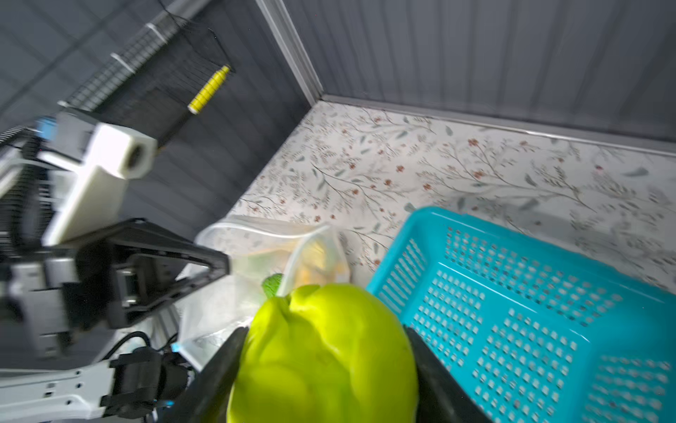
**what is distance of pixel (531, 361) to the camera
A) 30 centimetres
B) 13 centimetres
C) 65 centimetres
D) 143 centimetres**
A

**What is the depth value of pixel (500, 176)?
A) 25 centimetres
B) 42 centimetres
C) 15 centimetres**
B

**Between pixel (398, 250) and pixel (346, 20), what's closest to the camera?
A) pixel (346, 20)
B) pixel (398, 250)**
B

